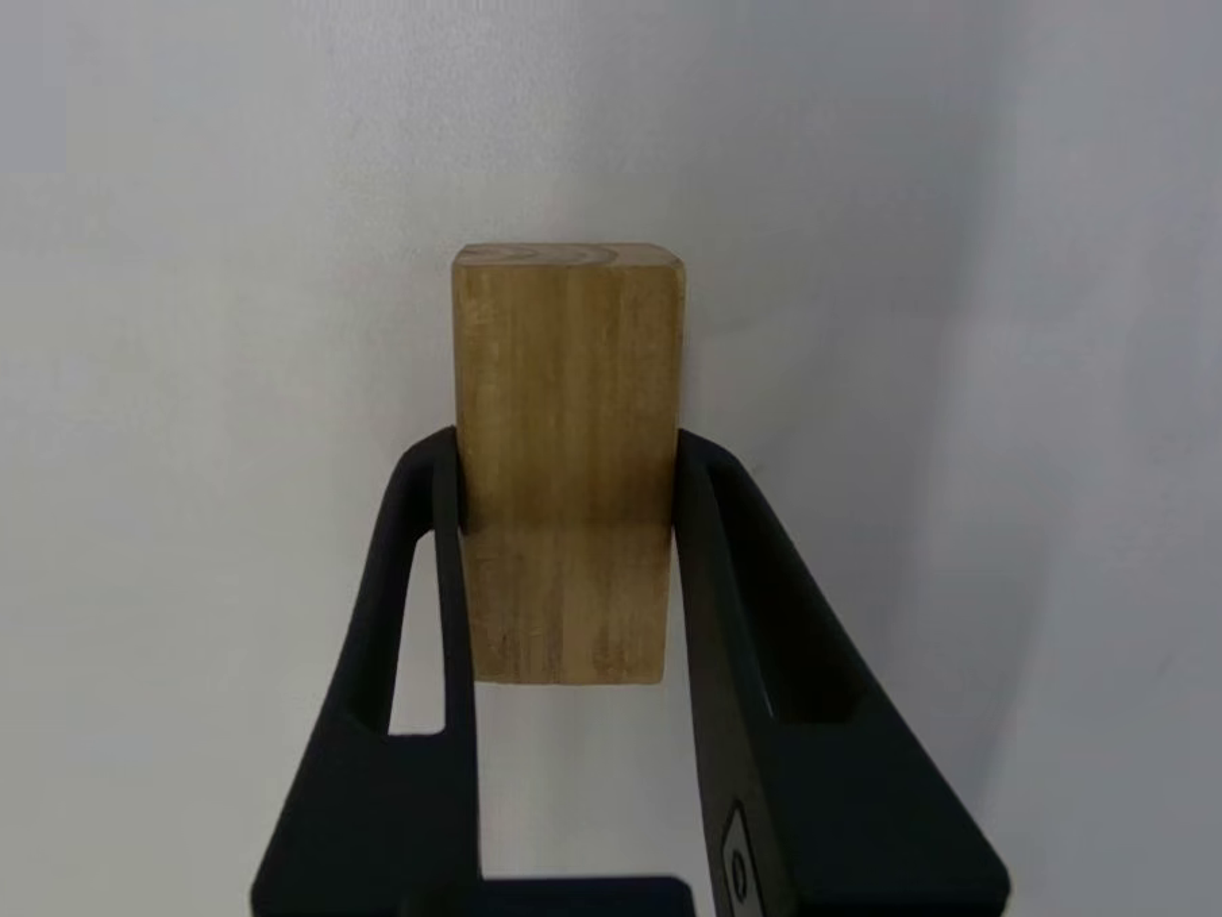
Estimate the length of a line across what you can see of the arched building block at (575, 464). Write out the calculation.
Real size ≈ 2.8 cm
Edges: (462, 464), (674, 464)
Size in pixels = 674 - 462 = 212 px
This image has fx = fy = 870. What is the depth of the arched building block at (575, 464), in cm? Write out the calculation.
Distance from the camera = focal length × real size / size in pixels = 870 × 2.8 / 212 = 11.5 cm
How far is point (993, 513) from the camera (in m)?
0.14
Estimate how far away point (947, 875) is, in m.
0.06
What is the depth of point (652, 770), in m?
0.16
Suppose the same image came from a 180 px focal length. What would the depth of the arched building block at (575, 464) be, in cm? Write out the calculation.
Distance from the camera = focal length × real size / size in pixels = 180 × 2.8 / 212 = 2.4 cm
